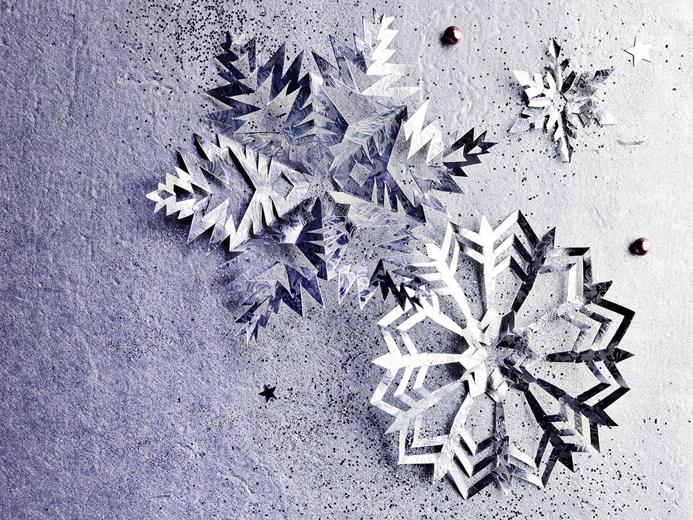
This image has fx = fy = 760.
So how far away from us is the large white paper snowflake at <316, 172> in this picture in centimeters? A rough figure will do.
41
Is the separation between the small paper snowflake at <501, 357> and the camera under 30 cm? Return a boolean.
False
I need the actual distance from the large white paper snowflake at <316, 172> to the small paper snowflake at <501, 357>, not the on-screen one. Report lengths in centimeters. A rough figure will do.
14
What's the depth to the spot at pixel <47, 257> in centimeters? A rough figure will do.
41
In the actual world, the spot at pixel <85, 25> is how far from the spot at pixel <51, 216> in centimeters? A rough figure will do.
11
The spot at pixel <51, 216>: less than 30 cm from camera? Return a boolean.
False
